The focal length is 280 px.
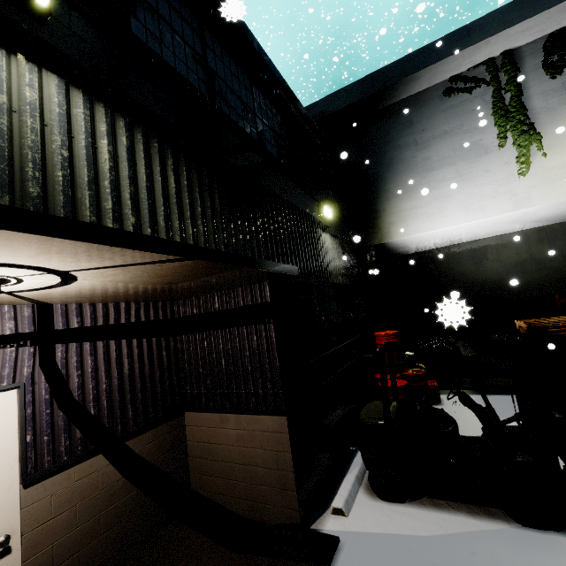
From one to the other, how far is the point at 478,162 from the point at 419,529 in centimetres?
994

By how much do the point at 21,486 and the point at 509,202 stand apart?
39.6 feet

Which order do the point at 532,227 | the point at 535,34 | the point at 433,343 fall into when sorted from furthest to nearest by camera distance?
the point at 532,227 > the point at 535,34 > the point at 433,343

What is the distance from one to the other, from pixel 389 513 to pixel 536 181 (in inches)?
381

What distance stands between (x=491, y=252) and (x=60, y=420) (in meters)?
14.7

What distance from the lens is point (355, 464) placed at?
4996 mm

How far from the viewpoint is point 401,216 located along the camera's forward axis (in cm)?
1006

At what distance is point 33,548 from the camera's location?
2.94 meters

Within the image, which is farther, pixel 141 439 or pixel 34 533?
pixel 141 439

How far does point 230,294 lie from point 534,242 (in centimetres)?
1309

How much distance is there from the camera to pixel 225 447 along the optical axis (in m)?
4.41

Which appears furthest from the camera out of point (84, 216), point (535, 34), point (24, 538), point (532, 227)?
point (532, 227)

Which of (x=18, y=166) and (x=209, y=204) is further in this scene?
(x=209, y=204)

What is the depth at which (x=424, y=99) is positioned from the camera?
32.3 ft

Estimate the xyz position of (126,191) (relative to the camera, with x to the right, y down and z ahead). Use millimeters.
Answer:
(-1315, -767, 2371)

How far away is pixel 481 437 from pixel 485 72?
35.4 ft

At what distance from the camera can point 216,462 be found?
14.7 feet

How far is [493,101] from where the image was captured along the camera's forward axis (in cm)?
887

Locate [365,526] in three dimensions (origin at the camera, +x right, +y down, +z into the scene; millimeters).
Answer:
(1101, 3245, 3770)

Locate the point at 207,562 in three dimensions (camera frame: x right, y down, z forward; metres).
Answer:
(-0.93, 3.44, 3.47)

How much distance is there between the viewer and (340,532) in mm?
3721

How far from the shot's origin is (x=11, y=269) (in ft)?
6.00

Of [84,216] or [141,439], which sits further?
[141,439]
